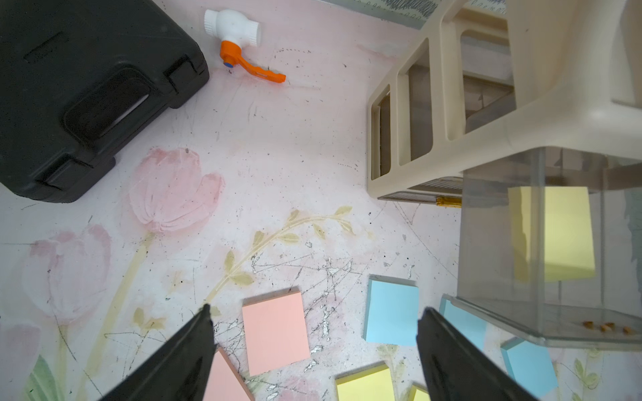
Compared with the jaws, is the black case at pixel column 94, row 59 on the left or the right?
=> left
Could you tell me how far to the left or right the orange-handled valve at pixel column 230, row 50 is from the fingers, in mm? Roughly is fine.
=> left 119 mm
Let me know the depth of the black case at pixel column 94, row 59. (Unit: mm) Roughly is fine.
=> about 239 mm
Estimate how much forward motion is left before the fingertips draw even with the orange-handled valve at pixel column 230, row 50. (Unit: mm) Roughly is fine.
=> about 301 mm
